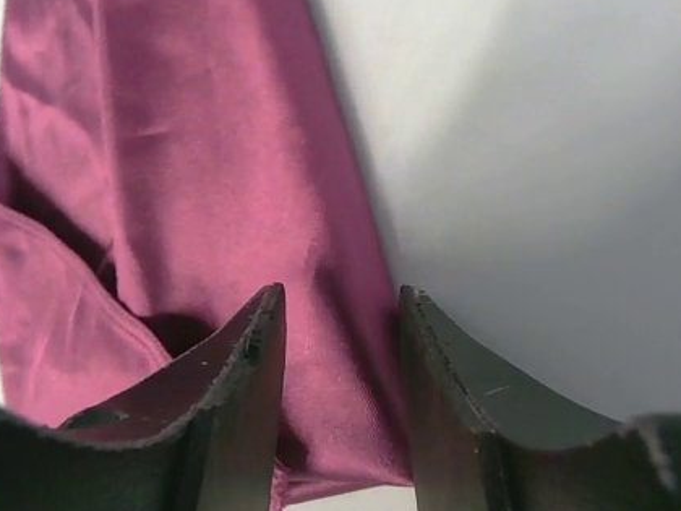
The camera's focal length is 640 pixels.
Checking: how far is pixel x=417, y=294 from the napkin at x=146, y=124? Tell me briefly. About 12.1cm apart.
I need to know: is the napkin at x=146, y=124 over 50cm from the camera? nope
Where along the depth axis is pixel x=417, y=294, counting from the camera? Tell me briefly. Depth: 13.4cm.
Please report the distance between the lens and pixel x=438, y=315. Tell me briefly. Roughly 12.0cm.
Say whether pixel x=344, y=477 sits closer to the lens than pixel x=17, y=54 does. yep
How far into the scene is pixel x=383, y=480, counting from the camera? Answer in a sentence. The camera is 15.3cm from pixel x=383, y=480.
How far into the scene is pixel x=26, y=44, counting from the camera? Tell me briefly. Roughly 30.7cm.
